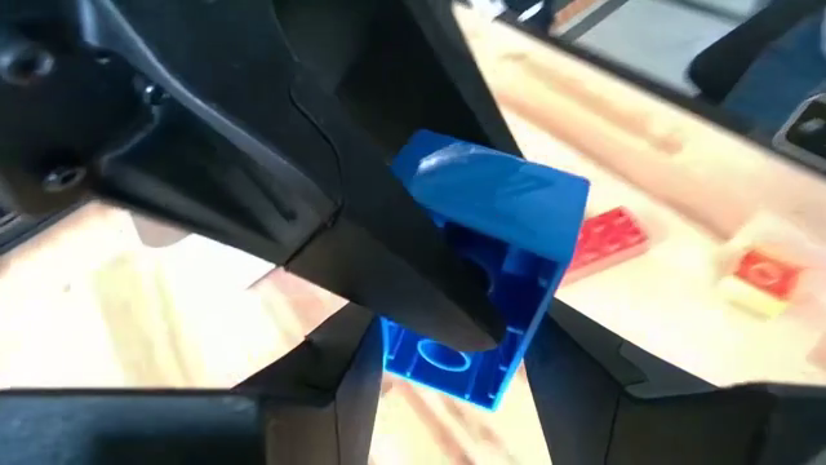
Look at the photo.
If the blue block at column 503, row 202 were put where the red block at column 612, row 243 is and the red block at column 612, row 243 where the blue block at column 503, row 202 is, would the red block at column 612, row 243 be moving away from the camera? no
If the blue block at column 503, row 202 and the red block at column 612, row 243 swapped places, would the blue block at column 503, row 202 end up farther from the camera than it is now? yes
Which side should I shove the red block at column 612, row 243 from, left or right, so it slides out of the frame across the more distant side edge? right
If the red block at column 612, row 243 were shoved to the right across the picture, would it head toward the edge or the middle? the edge
